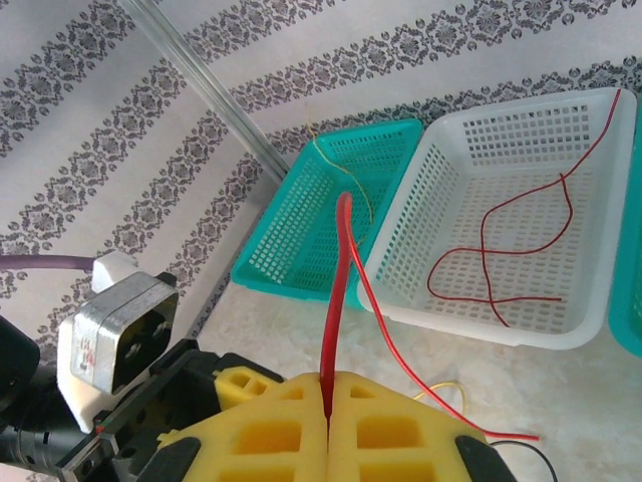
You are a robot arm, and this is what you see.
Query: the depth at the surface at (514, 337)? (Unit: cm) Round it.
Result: 37 cm, roughly.
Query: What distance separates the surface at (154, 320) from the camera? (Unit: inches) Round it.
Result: 7 in from the camera.
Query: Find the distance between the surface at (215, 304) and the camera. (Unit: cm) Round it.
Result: That's 92 cm.
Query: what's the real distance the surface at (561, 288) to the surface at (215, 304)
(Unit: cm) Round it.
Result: Best guess: 70 cm.
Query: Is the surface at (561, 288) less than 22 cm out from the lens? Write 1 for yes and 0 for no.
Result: 0
